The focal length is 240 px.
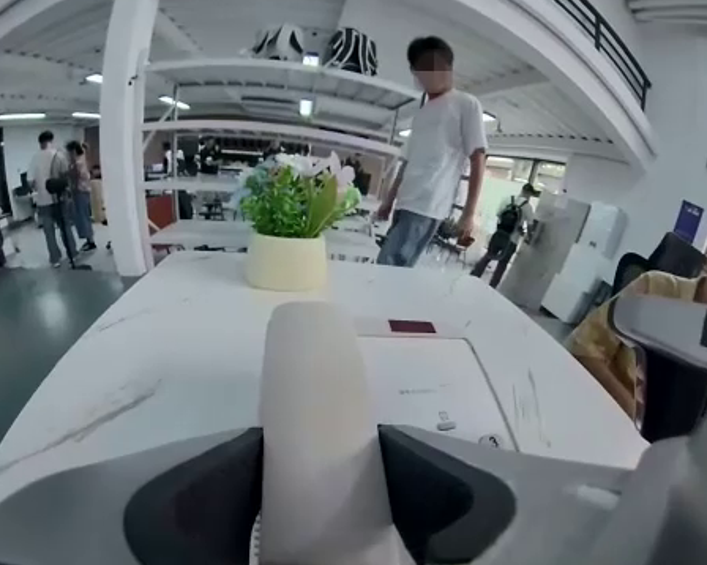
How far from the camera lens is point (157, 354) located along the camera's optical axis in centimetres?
17.9

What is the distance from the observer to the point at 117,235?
1251 mm

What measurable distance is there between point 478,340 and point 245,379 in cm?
31.4

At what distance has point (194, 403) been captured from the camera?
150mm

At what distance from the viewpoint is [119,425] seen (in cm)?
10.8

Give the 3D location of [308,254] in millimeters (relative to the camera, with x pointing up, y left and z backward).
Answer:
(39, 61, -323)

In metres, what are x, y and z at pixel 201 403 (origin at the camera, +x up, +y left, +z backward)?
(-0.096, 0.121, -0.152)

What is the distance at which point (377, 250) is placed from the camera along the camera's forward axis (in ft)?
6.76

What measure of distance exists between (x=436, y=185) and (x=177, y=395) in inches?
47.26

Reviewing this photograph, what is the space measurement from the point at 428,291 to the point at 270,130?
58.75 inches

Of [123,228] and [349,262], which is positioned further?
[123,228]

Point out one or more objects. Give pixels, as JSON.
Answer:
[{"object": "handset", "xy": [316, 404]}]

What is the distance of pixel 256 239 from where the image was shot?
30.0 centimetres

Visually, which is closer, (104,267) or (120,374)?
(120,374)

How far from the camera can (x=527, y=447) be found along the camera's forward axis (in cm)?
17.5

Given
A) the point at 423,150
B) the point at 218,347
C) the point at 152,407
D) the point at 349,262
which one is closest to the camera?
the point at 152,407

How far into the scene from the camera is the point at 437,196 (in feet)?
3.57

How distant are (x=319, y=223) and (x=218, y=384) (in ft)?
0.77
